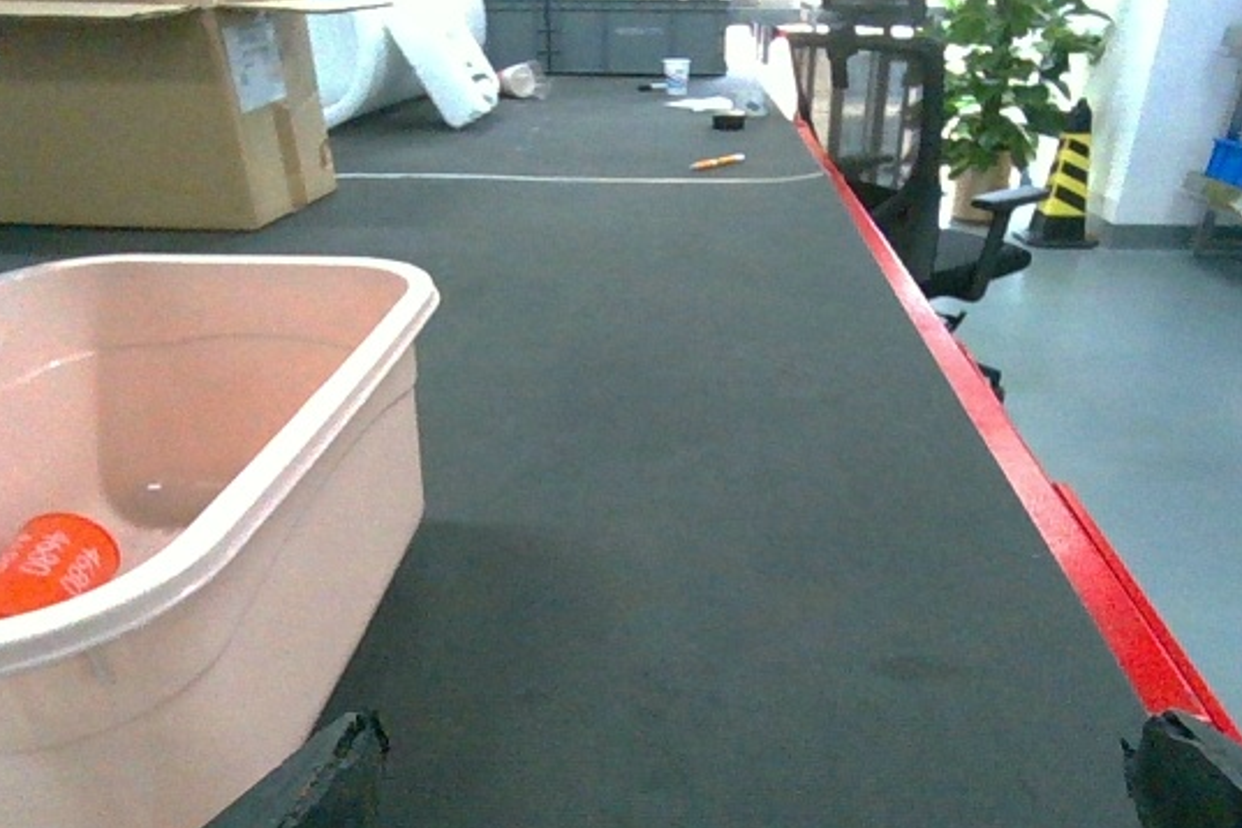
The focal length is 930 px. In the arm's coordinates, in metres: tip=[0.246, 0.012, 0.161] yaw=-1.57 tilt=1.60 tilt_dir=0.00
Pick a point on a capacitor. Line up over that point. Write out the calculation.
Capacitor: at (40, 567)
Going straight down, the gripper lands: below the image
Error right in the image ≈ -0.300 m
Error up in the image ≈ 0.282 m
Image right, in the arm's axes = (cos(yaw), sin(yaw)) = (cos(-1.57), sin(-1.57)) = (0.001, -1.000)
Image up, in the arm's axes = (-sin(yaw), cos(yaw)) = (1.000, 0.001)
Move = error right · image right + error up · image up = -0.300 · (0.001, -1.000) + 0.282 · (1.000, 0.001) = (0.282, 0.300) m
Goal = tip + move = (0.246, 0.012) + (0.282, 0.300) = (0.528, 0.312) m
Length of the move = √(0.282² + 0.300²) = 0.412 m
Already lined up (within 0.02 m)? 0.412 ≥ 0.02, so no
